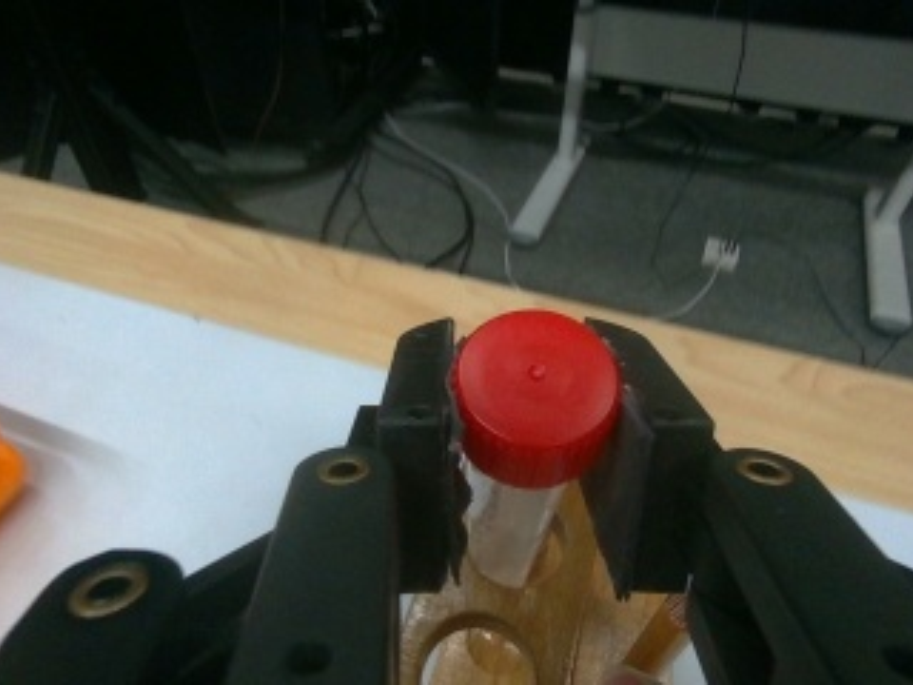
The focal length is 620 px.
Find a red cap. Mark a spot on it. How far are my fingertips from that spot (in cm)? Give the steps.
Where the fingertips would meet: pixel (504, 377), depth ≈ 11.2 cm
Red cap: pixel (534, 369), depth ≈ 7.1 cm
Forward = object depth − fingertip depth = 7.1 − 11.2 = -4.1 cm
Right of the fingertips ≈ 0.0 cm
Down from the fingertips ≈ -0.3 cm
Straight-line distance = √(forward² + right² + down²) = √((-4.1)² + 0.0² + (-0.3)²) = 4.1 cm
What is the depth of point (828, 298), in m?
1.281
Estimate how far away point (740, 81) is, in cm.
135.7
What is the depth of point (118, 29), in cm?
130.3
